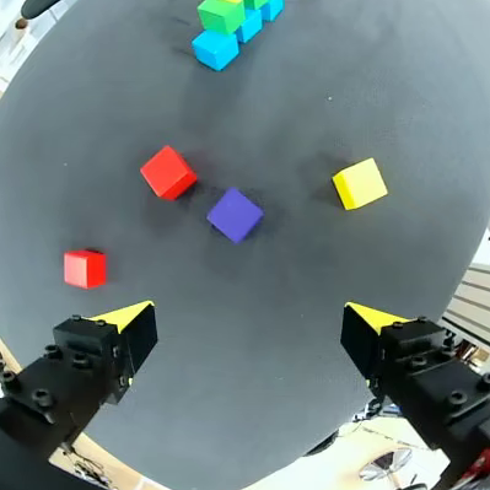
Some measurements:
Operator: Excluding the object nearer the left edge of the view, which one remains, the red cube located at (x=166, y=172) or the yellow cube located at (x=360, y=184)?
Robot: the yellow cube
Operator: If the red cube located at (x=166, y=172) and the yellow cube located at (x=360, y=184) swapped places, on which side of the red cube located at (x=166, y=172) would the yellow cube located at (x=360, y=184) then be in the image, right or left?
Robot: left
